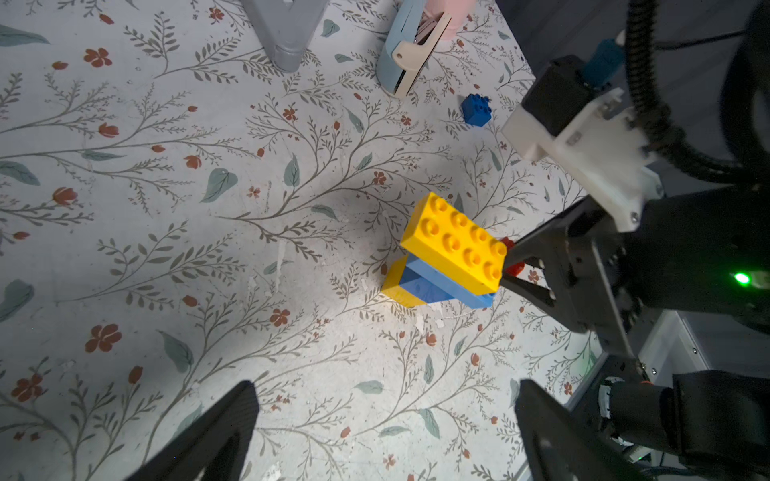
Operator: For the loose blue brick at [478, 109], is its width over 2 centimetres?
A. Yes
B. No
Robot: A. Yes
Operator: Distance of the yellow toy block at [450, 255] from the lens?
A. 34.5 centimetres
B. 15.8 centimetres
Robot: B. 15.8 centimetres
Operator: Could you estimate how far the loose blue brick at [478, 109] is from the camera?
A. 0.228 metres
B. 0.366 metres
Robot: B. 0.366 metres
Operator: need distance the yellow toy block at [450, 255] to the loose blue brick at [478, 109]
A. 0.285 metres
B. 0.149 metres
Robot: A. 0.285 metres
